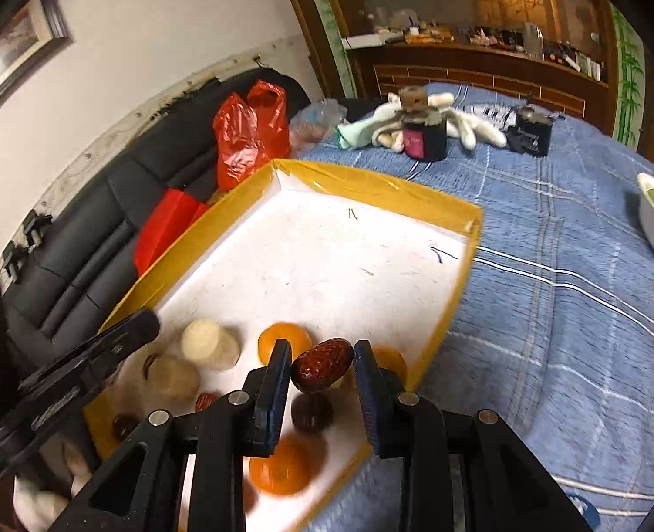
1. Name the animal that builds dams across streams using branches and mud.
The beaver builds dams from branches and mud.
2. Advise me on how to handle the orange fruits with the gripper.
Grip gently to avoid bruising
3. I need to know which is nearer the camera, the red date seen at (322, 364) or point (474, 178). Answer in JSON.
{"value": "red date seen at (322, 364)"}
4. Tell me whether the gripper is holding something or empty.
Holding something
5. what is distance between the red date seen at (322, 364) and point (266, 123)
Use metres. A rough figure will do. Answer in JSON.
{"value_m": 0.75}
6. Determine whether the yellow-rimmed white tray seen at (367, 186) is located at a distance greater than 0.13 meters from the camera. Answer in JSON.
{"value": true}
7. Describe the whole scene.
A black gripper holds a wrinkled, reddish-brown date-like item above a white tray with yellow edges that contains orange fruits and other round items. Around it are blue denim-like fabric, a black padded seat, a red plastic bag and a pair of gloves. A wooden cabinet stands in the background.
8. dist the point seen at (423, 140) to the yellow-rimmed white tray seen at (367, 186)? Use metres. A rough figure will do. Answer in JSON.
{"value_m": 0.12}
